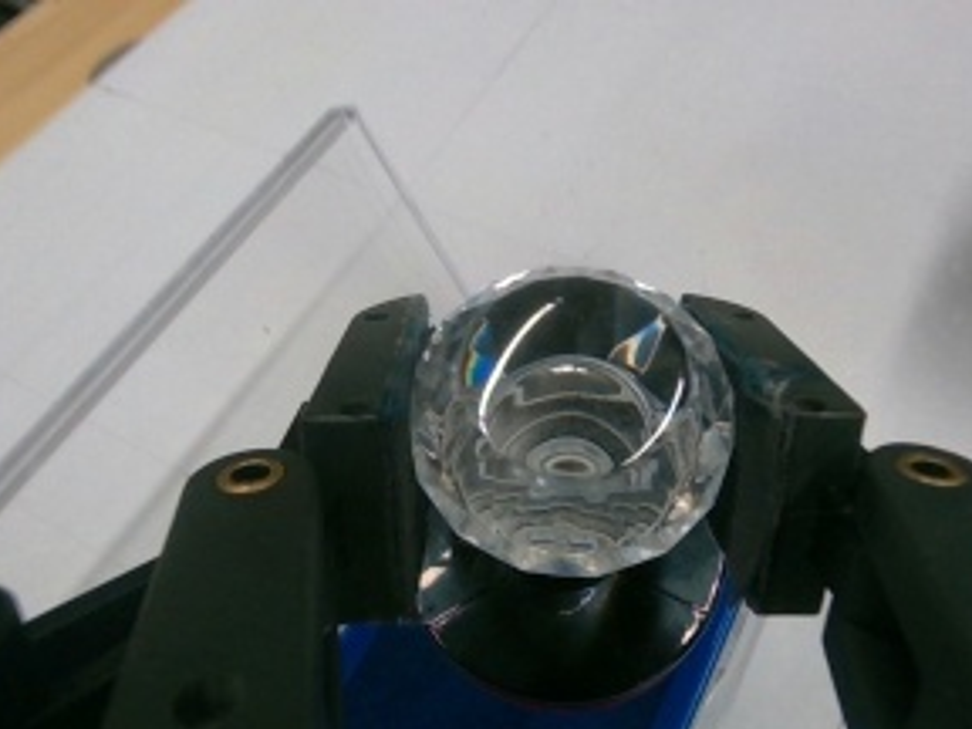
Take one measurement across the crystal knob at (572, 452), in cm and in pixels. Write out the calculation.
Real size ≈ 4.2 cm
Endpoints: (572, 271), (572, 575)
Size in the image = 575 - 271 = 304 px
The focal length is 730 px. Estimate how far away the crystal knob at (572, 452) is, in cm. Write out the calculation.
Distance from the camera = focal length × real size / size in the image = 730 × 4.2 / 304 = 10.1 cm
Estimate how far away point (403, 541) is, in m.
0.086
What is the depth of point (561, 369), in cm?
10.0
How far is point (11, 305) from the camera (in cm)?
24.7
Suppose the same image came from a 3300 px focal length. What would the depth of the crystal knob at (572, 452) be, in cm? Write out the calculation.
Distance from the camera = focal length × real size / size in the image = 3300 × 4.2 / 304 = 45.6 cm
